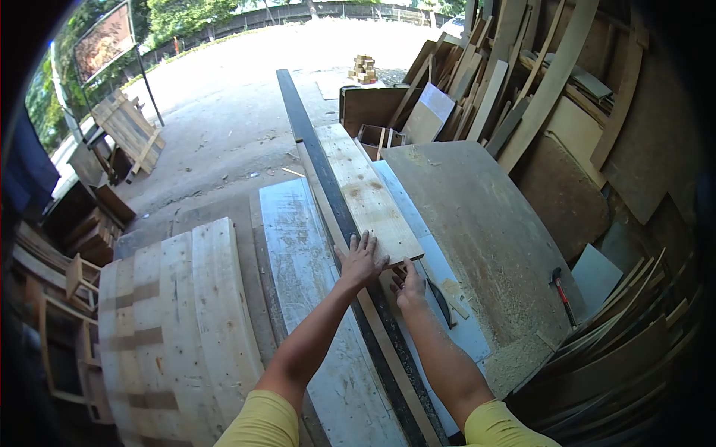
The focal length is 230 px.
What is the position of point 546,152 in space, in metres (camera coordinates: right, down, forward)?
(1.134, -0.445, 1.002)

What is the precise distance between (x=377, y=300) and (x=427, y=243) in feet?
0.817

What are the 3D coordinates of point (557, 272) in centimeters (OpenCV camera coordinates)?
(78.5, 17.9, 64.4)

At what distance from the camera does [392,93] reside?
5.482 ft

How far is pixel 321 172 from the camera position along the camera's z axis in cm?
79.0

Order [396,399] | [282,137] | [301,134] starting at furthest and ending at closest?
[282,137] > [301,134] > [396,399]

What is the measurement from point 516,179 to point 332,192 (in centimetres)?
117.0

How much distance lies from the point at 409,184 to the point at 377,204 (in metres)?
0.202

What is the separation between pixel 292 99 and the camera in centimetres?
110.0

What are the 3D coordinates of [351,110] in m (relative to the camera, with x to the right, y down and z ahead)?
(-0.047, -0.912, 1.652)

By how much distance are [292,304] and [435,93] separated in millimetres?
1664

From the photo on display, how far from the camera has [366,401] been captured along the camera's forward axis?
1.445 ft

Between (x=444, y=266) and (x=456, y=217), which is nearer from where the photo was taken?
(x=444, y=266)

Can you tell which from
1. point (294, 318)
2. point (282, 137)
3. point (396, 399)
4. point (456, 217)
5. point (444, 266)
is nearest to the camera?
point (396, 399)

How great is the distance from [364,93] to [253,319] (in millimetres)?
1707

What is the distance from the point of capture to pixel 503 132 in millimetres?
1154

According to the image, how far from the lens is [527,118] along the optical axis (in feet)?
3.387

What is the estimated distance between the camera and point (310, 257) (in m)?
0.639

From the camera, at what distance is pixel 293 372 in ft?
0.987

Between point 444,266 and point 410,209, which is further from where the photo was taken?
point 410,209

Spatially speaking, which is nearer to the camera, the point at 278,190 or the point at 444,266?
the point at 444,266

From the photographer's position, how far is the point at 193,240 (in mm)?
550

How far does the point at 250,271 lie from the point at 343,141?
63.9 cm
